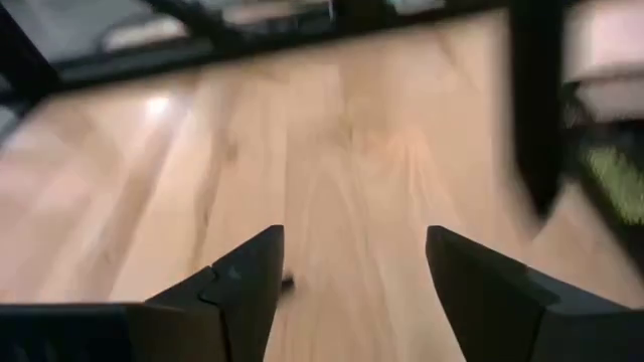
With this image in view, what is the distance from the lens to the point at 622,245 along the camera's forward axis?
5.67 inches

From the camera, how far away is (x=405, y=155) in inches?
8.15

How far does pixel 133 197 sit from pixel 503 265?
0.746ft

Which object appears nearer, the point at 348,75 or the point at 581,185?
the point at 581,185

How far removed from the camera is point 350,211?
0.603 feet

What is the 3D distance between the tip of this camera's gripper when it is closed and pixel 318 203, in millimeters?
84

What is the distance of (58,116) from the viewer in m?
0.328

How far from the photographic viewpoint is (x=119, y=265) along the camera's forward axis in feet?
0.601

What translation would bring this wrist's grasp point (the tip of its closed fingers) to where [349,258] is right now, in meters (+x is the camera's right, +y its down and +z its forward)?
(0.003, 0.020, 0.054)

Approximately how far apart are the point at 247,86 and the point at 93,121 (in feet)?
0.501

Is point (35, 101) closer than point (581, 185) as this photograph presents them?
No

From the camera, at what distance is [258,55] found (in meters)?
0.339

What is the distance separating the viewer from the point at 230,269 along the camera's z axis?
72 mm

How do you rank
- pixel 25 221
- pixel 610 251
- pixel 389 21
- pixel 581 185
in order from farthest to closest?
pixel 389 21, pixel 25 221, pixel 581 185, pixel 610 251

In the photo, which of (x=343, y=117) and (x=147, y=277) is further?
(x=343, y=117)

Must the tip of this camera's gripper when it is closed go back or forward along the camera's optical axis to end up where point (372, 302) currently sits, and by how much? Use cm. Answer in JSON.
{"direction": "forward", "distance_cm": 3.7}

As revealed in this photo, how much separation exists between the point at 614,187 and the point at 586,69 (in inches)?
5.04

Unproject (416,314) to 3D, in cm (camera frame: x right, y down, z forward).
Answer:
(4.0, 5.7, 14.0)

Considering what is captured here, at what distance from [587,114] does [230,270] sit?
20.4cm

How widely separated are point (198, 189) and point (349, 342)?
0.456ft

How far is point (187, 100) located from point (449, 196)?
250mm

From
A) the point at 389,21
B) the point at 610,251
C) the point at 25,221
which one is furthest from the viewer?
the point at 389,21

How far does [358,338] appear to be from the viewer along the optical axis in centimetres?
13.7

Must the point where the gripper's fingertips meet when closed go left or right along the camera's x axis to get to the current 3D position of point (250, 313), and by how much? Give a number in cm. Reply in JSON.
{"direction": "left", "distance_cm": 2.7}

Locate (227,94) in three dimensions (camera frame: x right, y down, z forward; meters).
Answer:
(-0.089, -0.082, 0.302)

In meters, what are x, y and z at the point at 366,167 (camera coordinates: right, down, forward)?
(0.027, -0.009, 0.206)

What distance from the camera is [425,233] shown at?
166 mm
